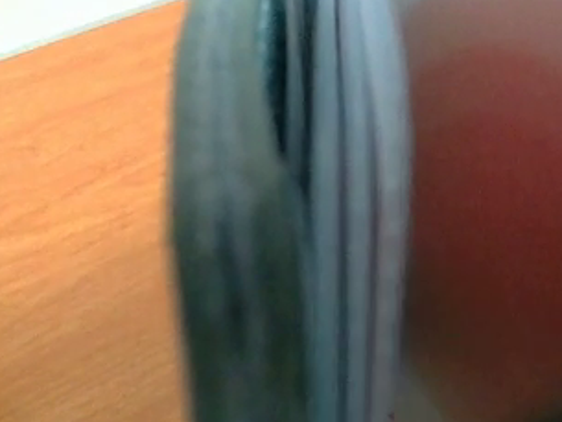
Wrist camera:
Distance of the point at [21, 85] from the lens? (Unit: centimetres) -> about 55.4 centimetres
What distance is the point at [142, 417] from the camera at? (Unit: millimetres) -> about 359 millimetres
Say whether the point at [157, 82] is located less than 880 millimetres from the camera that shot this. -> yes
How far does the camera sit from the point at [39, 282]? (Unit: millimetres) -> about 420 millimetres
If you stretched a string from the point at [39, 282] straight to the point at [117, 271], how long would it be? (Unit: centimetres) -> about 4.4 centimetres
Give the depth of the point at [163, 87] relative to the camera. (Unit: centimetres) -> about 55.3 centimetres
